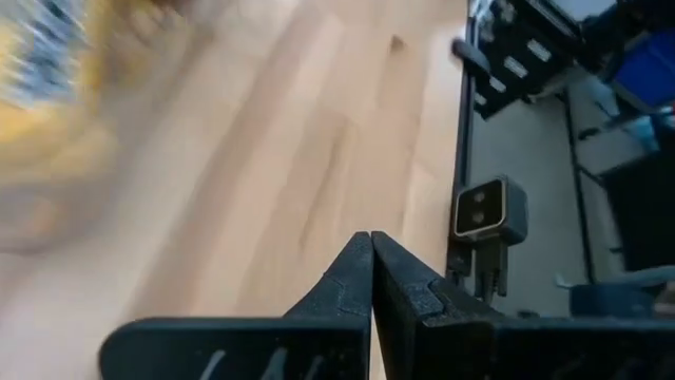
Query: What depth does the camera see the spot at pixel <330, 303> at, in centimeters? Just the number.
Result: 6.3
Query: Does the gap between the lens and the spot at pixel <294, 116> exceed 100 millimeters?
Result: yes
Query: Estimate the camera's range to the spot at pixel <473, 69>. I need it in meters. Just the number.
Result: 0.387
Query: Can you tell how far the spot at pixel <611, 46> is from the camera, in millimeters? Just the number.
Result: 533
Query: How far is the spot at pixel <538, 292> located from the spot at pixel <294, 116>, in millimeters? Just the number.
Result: 1608
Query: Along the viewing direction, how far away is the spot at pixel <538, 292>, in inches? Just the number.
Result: 58.4
